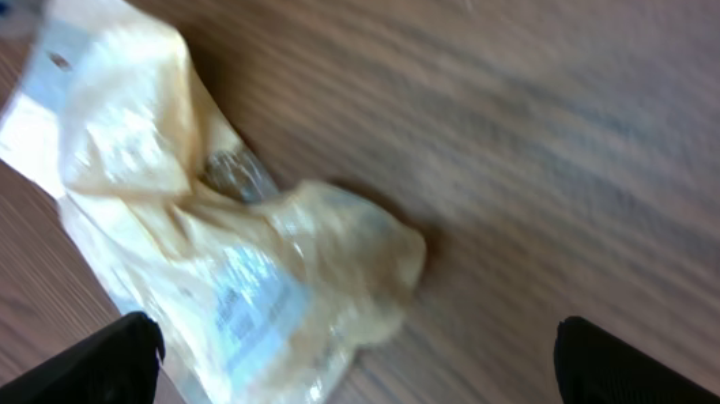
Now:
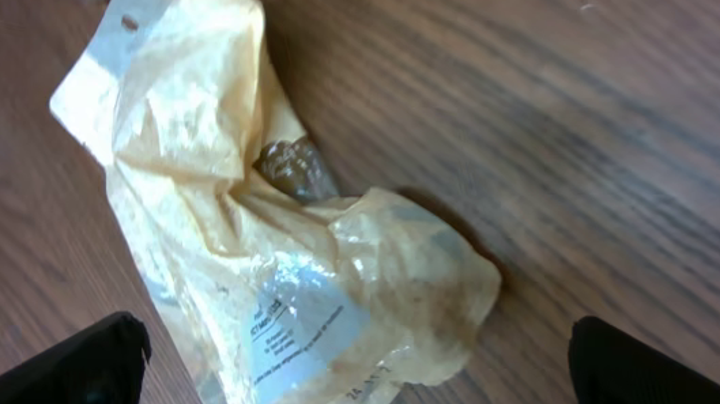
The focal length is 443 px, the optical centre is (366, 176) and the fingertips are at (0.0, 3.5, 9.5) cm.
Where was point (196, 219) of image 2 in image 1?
[150, 233]
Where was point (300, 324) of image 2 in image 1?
[255, 309]
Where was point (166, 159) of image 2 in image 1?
[115, 183]
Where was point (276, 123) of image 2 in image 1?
[213, 135]
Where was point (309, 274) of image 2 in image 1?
[257, 264]
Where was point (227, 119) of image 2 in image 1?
[166, 139]
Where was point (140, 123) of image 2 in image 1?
[85, 153]
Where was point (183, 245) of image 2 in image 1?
[143, 259]
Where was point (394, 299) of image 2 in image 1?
[333, 275]
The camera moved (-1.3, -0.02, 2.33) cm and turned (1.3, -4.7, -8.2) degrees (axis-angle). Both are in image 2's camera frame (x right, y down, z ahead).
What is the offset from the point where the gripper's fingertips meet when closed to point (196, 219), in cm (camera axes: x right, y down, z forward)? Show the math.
Match in image 1: (150, 233)
Lens distortion: small
Corrected for the turn = (150, 233) rotated by (-1.3, 4.7, 8.2) degrees = (186, 213)
Disparity in x = 186 - 196 = -10 px
Pixels from centre = 186 - 366 = -180 px
Depth = (focal length * move right - pixels from centre * move ahead) / disparity = (443 * (-1.3) - (-180) * 2.33) / (-10) = (-575.9 - (-419.4)) / (-10) = -156.5 / (-10) = 15.7 cm
Right of the camera = (x - centre x) * depth / focal length = (196 - 366) * 15.7 / 443 = -6.0 cm
Down from the camera = (y - centre y) * depth / focal length = (219 - 176) * 15.7 / 443 = 1.5 cm
From the fingertips = (right, down, depth) - fingertips = (-6.0, 1.5, 15.7) - (0.0, 3.5, 9.5) = (-6.0, -2.0, 6.2) cm
Would closing now pinch that exact spot? no
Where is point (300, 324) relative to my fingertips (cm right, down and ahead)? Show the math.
Match in image 1: (255, 309)
Lens distortion: small
Corrected for the turn = (255, 309) rotated by (-1.3, 4.7, 8.2) degrees = (274, 303)
Disparity in x = 274 - 300 = -26 px
Pixels from centre = 274 - 366 = -92 px
Depth = (focal length * move right - pixels from centre * move ahead) / disparity = (443 * (-1.3) - (-92) * 2.33) / (-26) = (-575.9 - (-214.36)) / (-26) = -361.54 / (-26) = 13.9 cm
Right of the camera = (x - centre x) * depth / focal length = (300 - 366) * 13.9 / 443 = -2.1 cm
Down from the camera = (y - centre y) * depth / focal length = (324 - 176) * 13.9 / 443 = 4.6 cm
From the fingertips = (right, down, depth) - fingertips = (-2.1, 4.6, 13.9) - (0.0, 3.5, 9.5) = (-2.1, 1.1, 4.4) cm
Would closing now pinch that exact spot? no
